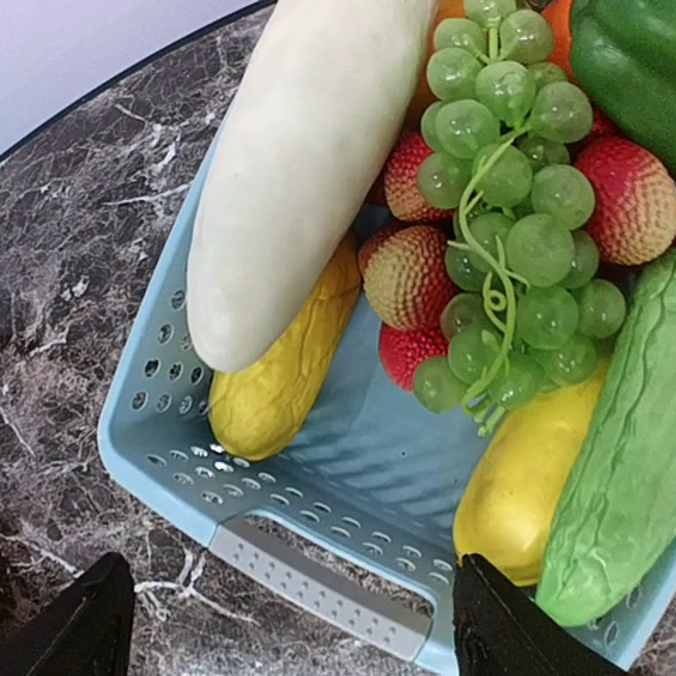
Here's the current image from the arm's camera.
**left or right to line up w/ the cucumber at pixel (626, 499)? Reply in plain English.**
Measured against the claw, the cucumber at pixel (626, 499) lies right.

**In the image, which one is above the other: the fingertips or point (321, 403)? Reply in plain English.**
In the image, point (321, 403) is above the fingertips.

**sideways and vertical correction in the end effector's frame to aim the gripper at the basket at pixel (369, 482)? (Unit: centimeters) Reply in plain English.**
The sideways and vertical offset from the gripper's axis to the basket at pixel (369, 482) is 3.5 centimeters to the right and 6.7 centimeters down.

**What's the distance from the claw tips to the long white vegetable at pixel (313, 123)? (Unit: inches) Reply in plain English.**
From the end effector fingertips to the long white vegetable at pixel (313, 123) it is 5.0 inches.

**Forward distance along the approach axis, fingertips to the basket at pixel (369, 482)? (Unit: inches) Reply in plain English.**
For the fingertips to be even with the basket at pixel (369, 482), the arm must advance 4.1 inches.

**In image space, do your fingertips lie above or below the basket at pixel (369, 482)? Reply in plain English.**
The fingertips appear below the basket at pixel (369, 482) in the 2D image.

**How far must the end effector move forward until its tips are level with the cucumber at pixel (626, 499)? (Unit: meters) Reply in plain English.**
Moving straight along its axis, the tool tip reaches the level of the cucumber at pixel (626, 499) after 0.014 meters.

